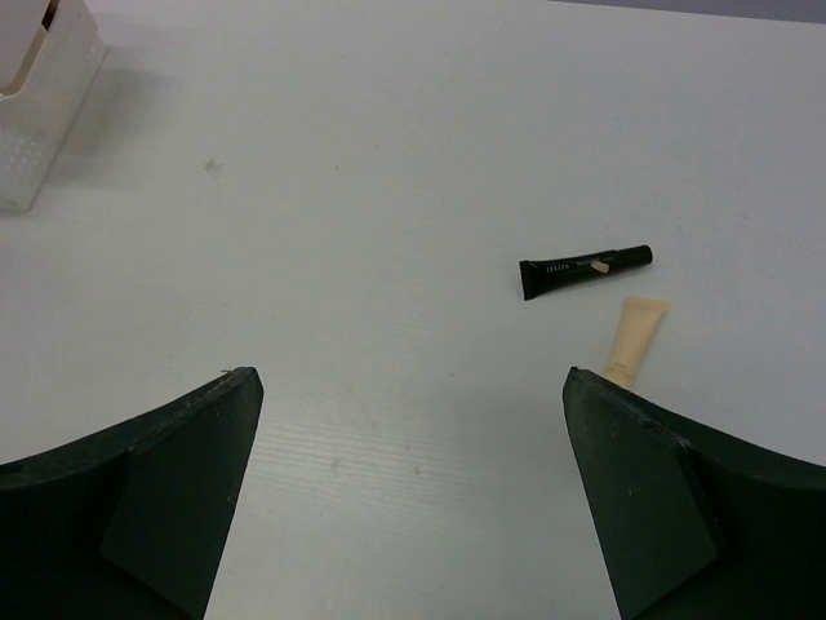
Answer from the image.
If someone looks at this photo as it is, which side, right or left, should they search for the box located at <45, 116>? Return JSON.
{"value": "left"}
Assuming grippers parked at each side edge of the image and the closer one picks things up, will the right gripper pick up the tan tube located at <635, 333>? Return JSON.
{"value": "yes"}
